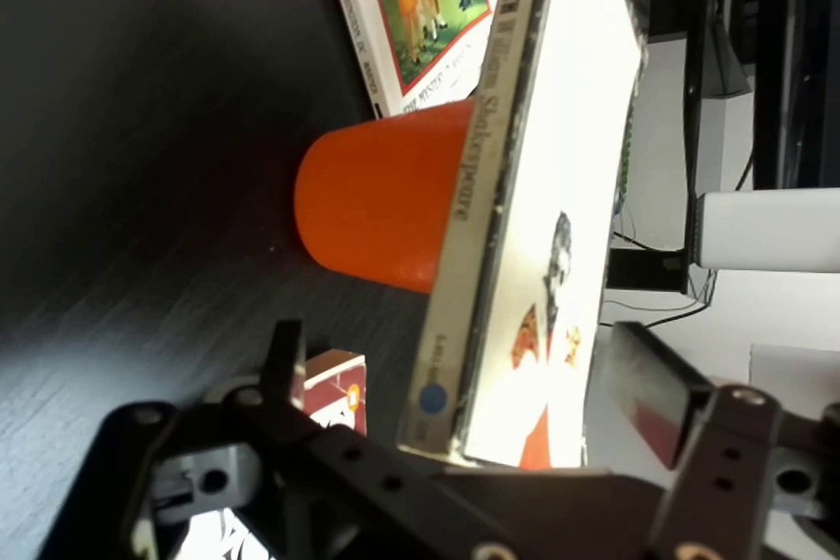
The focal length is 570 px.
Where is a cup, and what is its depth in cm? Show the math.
Location: (380, 203)
Edge pixels: (354, 276), (388, 118)
Apparent size = √((388 − 354)² + (276 − 118)²) = 162 px
True size ≈ 6.0 cm
Depth = focal length × true size ÷ apparent size = 570 × 6.0 ÷ 162 = 21.1 cm
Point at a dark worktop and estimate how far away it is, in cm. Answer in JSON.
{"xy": [78, 155], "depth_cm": 14.8}
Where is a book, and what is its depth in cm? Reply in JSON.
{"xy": [532, 233], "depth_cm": 14.8}
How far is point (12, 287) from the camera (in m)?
0.14
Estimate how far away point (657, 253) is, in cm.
97.0
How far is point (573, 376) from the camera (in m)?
0.19
